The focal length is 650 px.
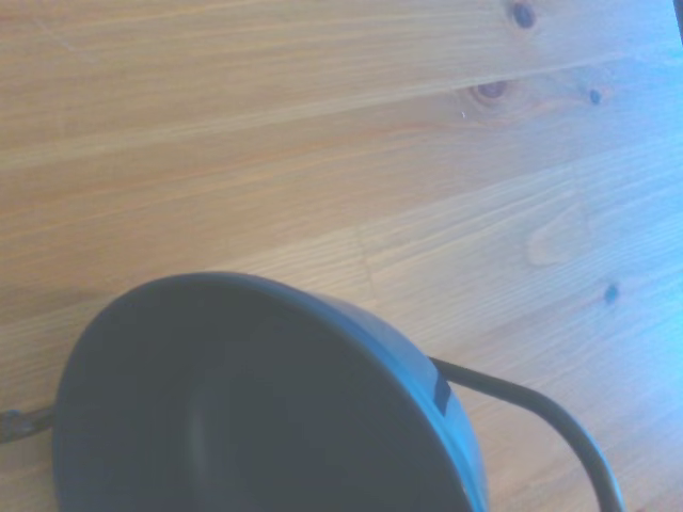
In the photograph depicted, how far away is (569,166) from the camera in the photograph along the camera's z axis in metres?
0.33

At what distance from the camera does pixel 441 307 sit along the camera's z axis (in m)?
0.29

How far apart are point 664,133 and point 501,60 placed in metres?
0.12

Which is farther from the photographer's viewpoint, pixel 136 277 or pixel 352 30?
pixel 352 30

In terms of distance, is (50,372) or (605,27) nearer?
(50,372)

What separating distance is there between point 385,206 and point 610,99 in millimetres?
157

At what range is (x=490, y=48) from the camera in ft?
1.01

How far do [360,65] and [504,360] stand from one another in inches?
5.76

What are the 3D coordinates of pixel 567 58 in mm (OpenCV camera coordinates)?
(115, -102, 335)

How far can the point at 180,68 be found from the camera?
0.24 metres

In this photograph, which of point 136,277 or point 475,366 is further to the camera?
point 475,366

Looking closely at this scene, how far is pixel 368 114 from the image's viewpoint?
0.899 ft

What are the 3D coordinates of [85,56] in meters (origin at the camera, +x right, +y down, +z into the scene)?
(-0.084, -0.068, 0.221)

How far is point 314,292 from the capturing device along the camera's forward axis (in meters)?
0.26

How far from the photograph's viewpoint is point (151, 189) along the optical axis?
0.23 meters

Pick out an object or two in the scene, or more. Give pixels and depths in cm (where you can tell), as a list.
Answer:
- bowl [256,404]: 21.1 cm
- wire [538,402]

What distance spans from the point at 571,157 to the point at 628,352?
106mm

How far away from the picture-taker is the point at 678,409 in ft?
1.19
